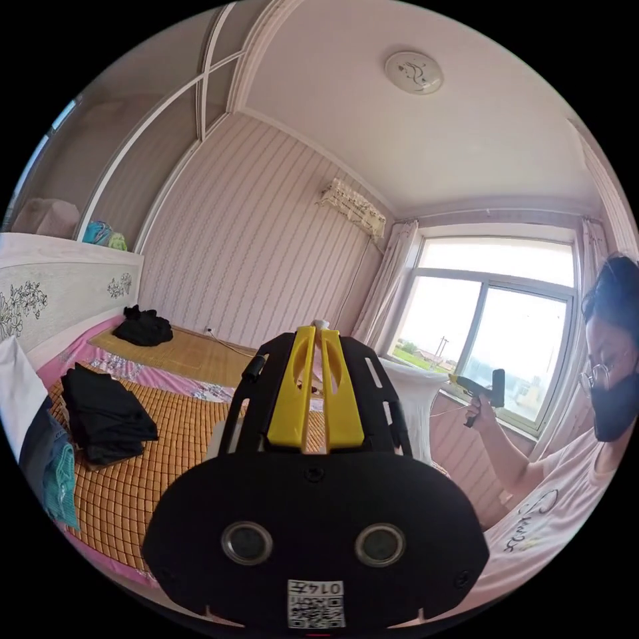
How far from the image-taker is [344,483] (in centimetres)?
4.3

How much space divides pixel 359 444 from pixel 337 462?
0.014 meters

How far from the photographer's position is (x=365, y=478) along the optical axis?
44mm

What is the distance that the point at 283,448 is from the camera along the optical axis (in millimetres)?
59

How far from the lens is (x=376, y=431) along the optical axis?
62 millimetres

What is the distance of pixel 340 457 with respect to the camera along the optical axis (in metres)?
0.050

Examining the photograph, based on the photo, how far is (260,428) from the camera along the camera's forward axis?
61mm

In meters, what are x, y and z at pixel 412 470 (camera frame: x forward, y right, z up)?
(0.044, 0.028, -0.045)

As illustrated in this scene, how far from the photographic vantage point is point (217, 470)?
43mm

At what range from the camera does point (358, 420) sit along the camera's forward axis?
67 mm

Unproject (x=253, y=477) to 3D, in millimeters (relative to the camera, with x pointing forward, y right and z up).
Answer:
(43, -21, -45)

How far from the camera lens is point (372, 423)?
65 millimetres

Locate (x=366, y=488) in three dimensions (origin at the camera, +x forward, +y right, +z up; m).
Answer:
(0.041, 0.013, -0.047)
